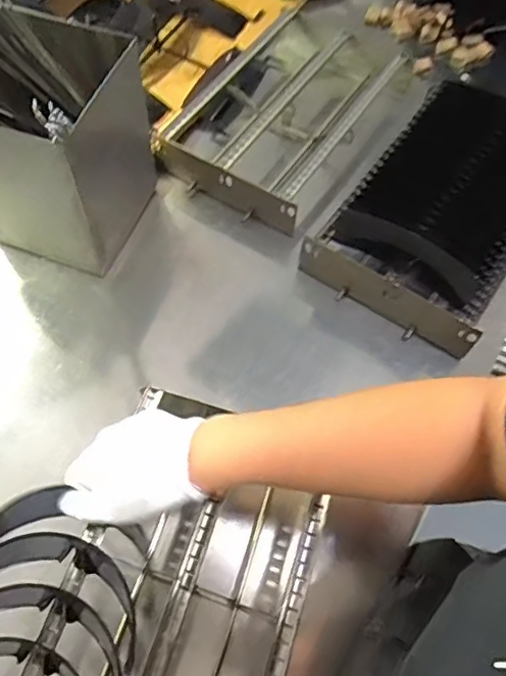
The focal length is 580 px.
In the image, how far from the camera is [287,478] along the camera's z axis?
1.326 ft

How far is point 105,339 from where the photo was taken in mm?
647

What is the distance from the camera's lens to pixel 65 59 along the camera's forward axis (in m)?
0.622

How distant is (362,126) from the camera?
856mm

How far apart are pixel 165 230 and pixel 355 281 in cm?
24.6

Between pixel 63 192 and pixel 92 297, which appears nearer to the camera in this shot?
pixel 63 192

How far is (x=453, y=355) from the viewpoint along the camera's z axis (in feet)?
2.094

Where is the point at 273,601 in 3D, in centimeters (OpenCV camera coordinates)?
(1.8, 23.5, 50.6)

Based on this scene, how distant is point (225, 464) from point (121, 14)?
73.9 centimetres

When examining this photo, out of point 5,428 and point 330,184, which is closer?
point 5,428

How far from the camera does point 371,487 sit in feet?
1.305

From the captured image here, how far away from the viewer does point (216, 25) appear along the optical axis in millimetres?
912

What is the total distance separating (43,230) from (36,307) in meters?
0.089

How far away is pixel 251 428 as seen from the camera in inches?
15.90

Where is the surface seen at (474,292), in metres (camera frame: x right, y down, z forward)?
(0.227, -0.046, 0.614)

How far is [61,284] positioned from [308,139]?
38.4 centimetres

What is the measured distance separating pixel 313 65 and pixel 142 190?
13.49 inches

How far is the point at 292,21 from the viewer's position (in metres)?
0.843

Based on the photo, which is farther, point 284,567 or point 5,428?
point 5,428

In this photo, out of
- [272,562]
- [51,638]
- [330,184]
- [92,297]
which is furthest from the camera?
[330,184]

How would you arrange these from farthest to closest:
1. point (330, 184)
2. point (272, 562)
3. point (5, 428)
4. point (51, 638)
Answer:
point (330, 184) > point (5, 428) > point (272, 562) > point (51, 638)

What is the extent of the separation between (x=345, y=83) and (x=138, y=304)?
1.562 feet

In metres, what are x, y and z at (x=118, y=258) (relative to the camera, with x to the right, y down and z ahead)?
(-0.162, -0.094, 0.685)
